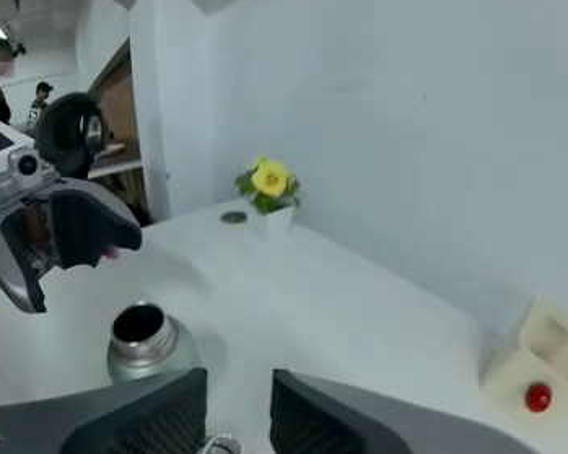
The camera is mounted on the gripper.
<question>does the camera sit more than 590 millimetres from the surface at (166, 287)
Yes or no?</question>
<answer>No</answer>
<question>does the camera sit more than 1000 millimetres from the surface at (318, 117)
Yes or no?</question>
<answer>No</answer>
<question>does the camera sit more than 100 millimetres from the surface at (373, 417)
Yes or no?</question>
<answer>No</answer>
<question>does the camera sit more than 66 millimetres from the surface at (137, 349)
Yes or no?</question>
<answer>Yes</answer>
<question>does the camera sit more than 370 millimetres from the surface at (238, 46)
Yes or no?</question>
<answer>Yes</answer>
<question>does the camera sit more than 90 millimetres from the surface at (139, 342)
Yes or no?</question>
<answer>Yes</answer>
